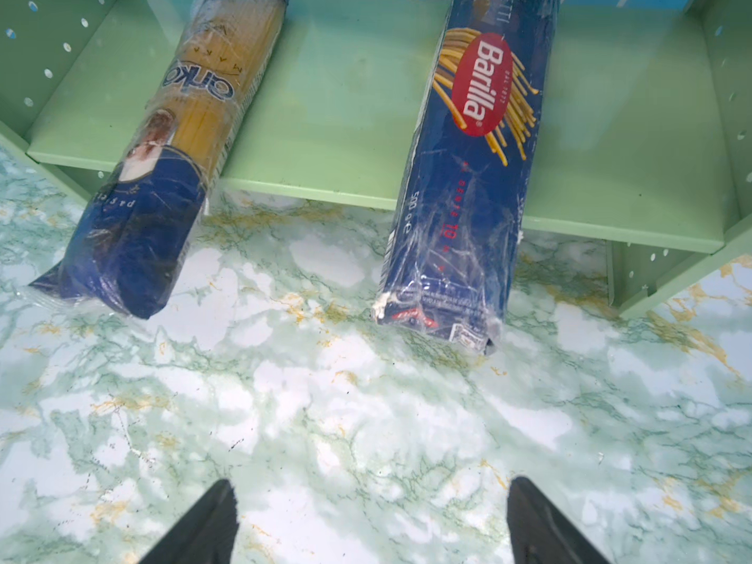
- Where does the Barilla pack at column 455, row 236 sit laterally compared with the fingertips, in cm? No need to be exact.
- right by 4 centimeters
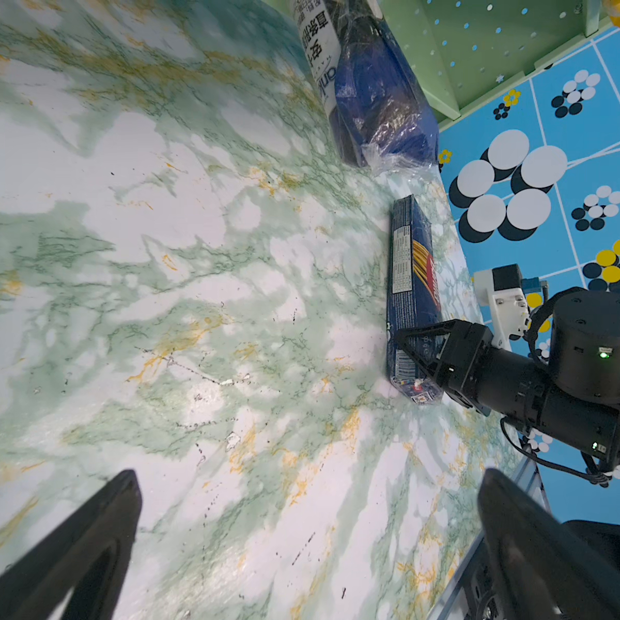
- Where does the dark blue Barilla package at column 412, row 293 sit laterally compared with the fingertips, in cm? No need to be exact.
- right by 13 centimeters
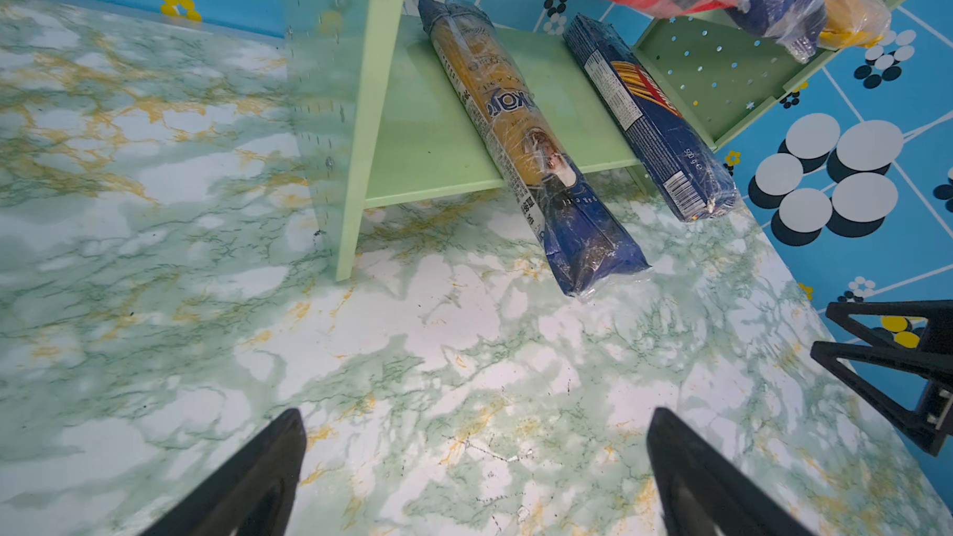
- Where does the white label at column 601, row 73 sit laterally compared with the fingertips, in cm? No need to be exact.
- right by 16 centimeters
